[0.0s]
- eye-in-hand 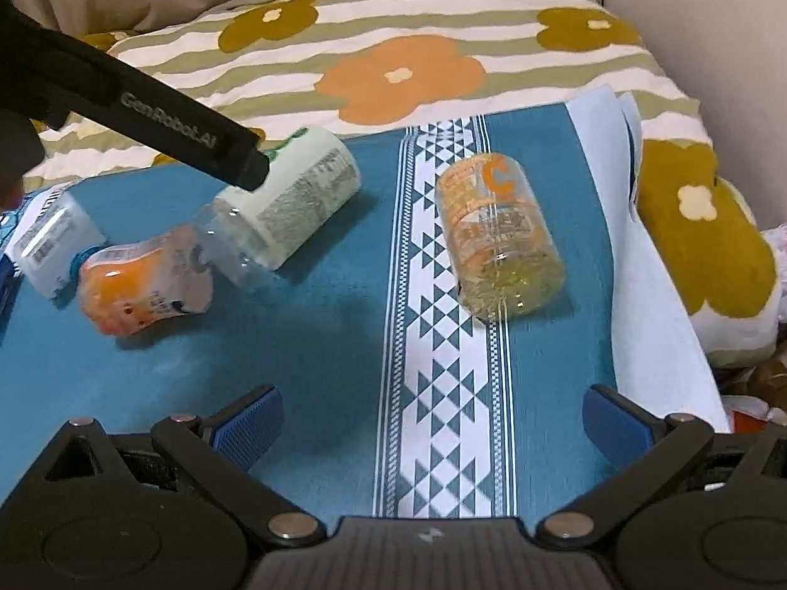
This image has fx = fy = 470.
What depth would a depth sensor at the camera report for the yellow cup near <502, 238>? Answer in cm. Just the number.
23.3
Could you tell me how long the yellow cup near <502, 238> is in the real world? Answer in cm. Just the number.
9.5
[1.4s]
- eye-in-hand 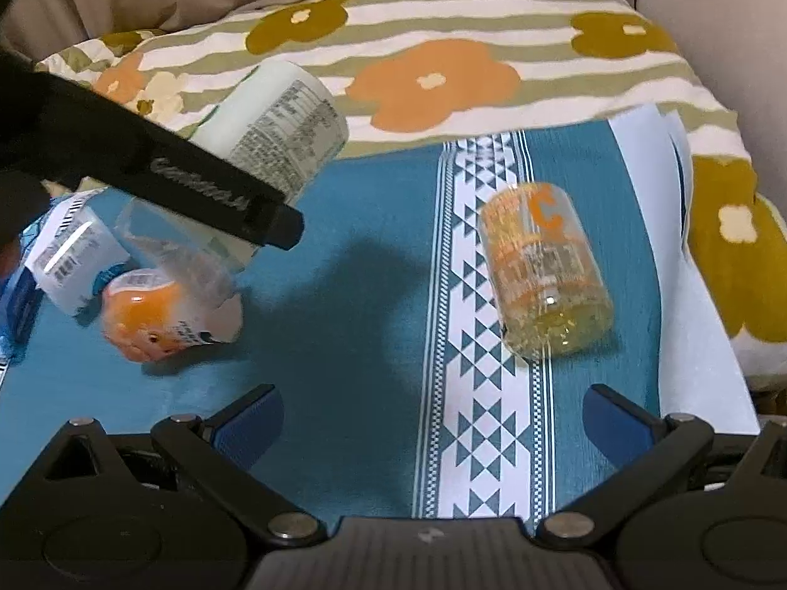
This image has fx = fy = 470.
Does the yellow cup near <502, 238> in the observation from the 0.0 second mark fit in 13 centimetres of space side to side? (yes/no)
Yes
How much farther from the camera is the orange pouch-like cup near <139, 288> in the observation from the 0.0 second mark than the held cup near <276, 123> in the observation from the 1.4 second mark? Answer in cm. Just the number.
6.9
